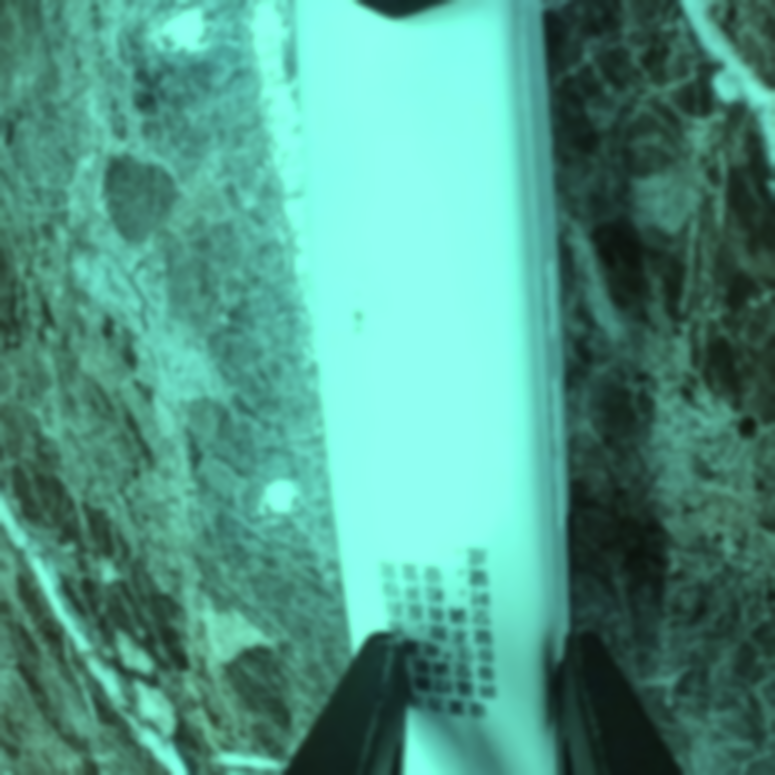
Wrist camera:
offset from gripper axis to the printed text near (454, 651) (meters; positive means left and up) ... 0.004, 0.003
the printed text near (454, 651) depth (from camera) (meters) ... 0.092
